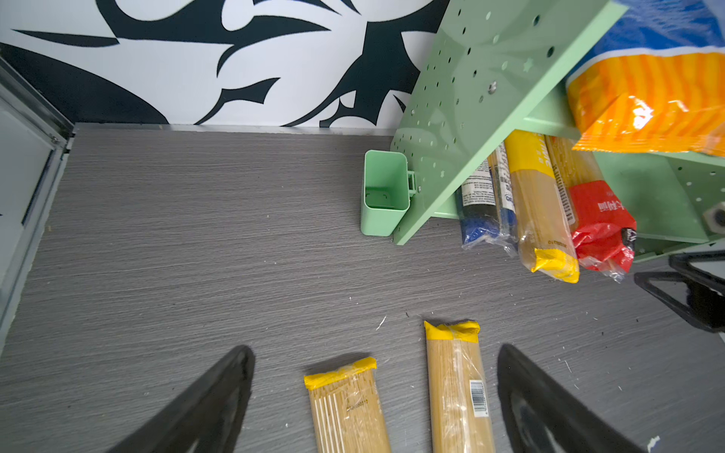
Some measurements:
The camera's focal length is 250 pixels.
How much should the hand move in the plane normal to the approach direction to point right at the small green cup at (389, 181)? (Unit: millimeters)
You'd move 34 millimeters to the right and 54 millimeters down.
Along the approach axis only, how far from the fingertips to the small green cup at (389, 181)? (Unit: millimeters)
343 millimeters more.
